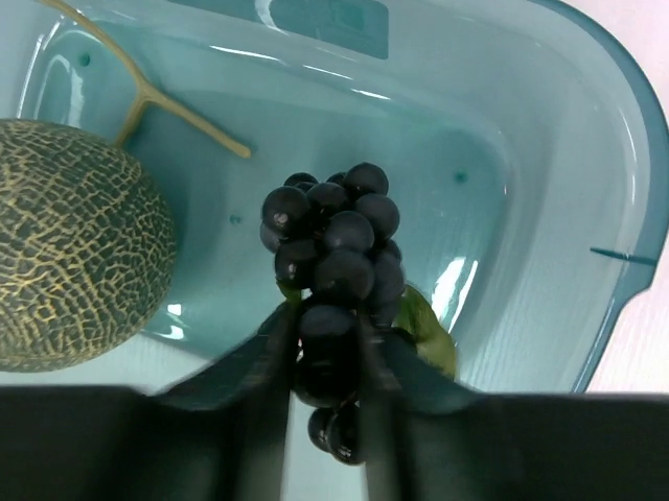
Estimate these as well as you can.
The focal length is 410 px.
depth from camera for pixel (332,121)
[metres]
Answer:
0.232 metres
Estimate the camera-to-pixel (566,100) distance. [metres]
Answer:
0.215 metres
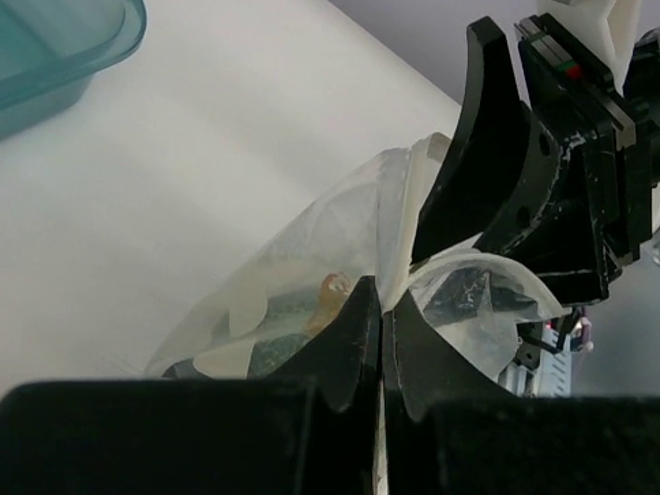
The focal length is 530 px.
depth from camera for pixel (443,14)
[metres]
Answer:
0.703 metres
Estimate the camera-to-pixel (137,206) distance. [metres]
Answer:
0.405 metres
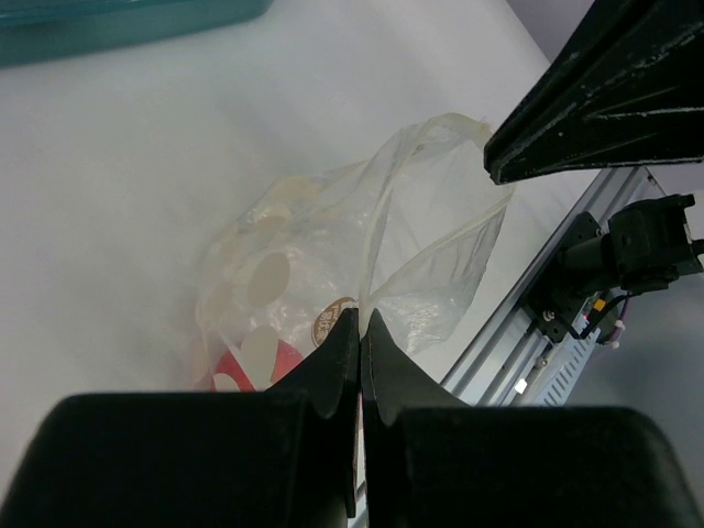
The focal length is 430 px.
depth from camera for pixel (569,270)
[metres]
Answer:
0.505 metres
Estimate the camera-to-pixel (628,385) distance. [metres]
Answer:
0.536 metres
